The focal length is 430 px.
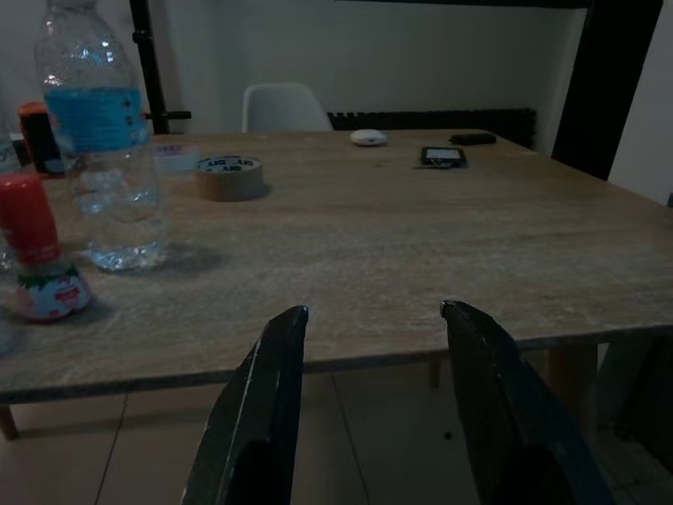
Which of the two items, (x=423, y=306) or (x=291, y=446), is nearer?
(x=291, y=446)

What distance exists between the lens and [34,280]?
0.986 feet

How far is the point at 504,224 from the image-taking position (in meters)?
0.50

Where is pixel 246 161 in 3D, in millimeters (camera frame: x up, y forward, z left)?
(120, 594, 126)

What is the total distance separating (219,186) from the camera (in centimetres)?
54.7

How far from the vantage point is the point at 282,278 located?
14.89 inches

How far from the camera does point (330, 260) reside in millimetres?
410

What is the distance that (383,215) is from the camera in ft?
1.70

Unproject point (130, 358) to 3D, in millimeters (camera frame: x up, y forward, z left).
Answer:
(-73, 280, 136)

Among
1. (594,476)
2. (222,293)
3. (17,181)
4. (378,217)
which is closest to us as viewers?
(594,476)

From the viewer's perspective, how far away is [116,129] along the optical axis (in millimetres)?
327

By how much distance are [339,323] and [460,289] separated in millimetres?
116

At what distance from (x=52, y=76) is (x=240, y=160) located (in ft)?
0.99

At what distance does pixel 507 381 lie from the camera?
0.07 metres

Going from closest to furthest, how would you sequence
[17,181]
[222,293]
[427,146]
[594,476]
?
[594,476], [17,181], [222,293], [427,146]

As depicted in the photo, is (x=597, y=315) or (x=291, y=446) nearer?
(x=291, y=446)

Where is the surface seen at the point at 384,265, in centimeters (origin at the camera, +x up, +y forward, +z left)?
(-1.7, 40.1, -4.5)

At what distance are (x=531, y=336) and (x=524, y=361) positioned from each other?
0.850 ft

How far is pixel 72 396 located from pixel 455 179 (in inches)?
22.37

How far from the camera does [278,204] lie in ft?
1.80

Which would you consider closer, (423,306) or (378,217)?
(423,306)

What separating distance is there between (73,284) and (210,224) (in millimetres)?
181

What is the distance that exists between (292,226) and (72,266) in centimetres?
22.5
